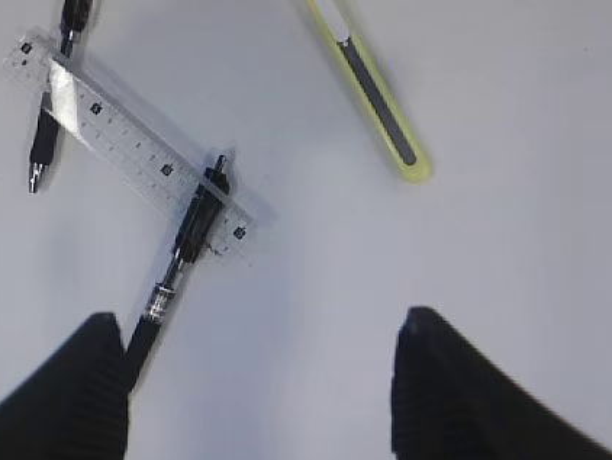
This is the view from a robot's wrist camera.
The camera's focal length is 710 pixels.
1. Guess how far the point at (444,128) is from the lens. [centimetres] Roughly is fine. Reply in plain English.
Looking through the camera, the point at (444,128) is about 36cm away.
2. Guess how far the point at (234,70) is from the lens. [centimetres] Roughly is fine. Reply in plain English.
Looking through the camera, the point at (234,70) is about 37cm away.
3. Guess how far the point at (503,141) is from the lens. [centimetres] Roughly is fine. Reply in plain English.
Looking through the camera, the point at (503,141) is about 36cm away.
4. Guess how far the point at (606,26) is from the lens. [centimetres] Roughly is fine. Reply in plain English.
Looking through the camera, the point at (606,26) is about 36cm away.
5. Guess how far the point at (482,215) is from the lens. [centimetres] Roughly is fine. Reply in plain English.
Looking through the camera, the point at (482,215) is about 36cm away.
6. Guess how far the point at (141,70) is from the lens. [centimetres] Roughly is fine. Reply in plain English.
Looking through the camera, the point at (141,70) is about 37cm away.
